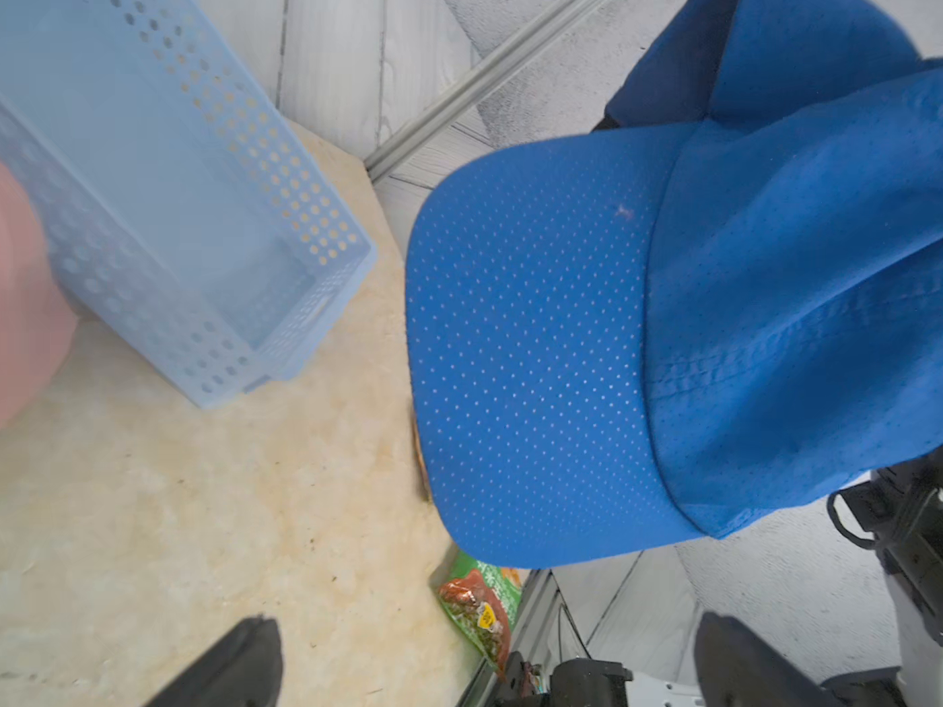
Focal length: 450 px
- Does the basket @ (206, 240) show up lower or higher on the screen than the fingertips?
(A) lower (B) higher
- (B) higher
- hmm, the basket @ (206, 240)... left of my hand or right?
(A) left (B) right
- (A) left
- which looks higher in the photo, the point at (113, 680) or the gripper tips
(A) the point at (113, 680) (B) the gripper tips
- (B) the gripper tips
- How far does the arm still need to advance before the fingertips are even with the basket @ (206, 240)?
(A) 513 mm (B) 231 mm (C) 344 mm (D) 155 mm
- (C) 344 mm
